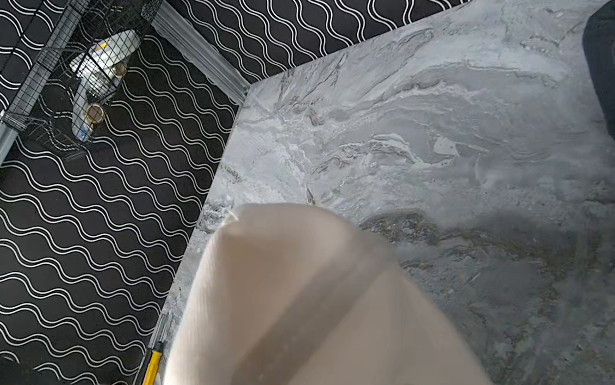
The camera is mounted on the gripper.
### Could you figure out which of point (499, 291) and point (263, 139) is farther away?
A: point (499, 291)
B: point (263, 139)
B

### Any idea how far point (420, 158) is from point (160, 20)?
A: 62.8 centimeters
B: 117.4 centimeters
A

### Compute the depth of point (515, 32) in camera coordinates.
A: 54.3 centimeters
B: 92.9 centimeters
A

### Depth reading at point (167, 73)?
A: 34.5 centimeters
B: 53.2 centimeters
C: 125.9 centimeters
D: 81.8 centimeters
D

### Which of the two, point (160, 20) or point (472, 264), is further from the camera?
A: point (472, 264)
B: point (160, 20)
B

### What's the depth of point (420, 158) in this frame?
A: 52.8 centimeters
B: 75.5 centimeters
A

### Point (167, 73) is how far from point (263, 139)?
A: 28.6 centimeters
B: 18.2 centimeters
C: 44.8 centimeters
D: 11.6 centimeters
A

